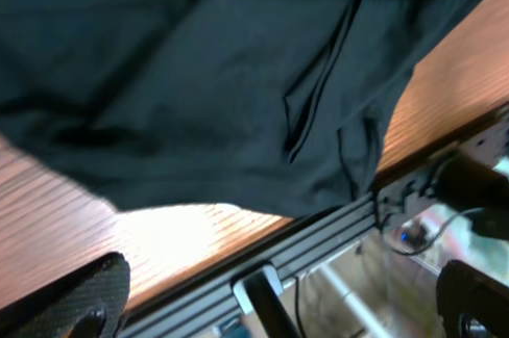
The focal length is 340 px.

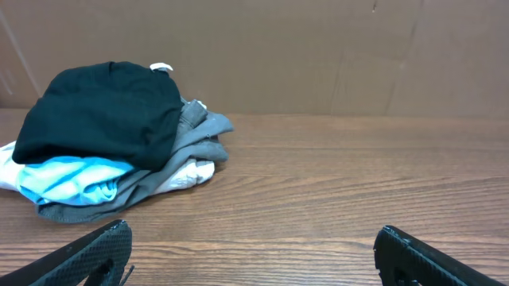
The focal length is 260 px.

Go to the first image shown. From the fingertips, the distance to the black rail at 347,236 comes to twelve inches.
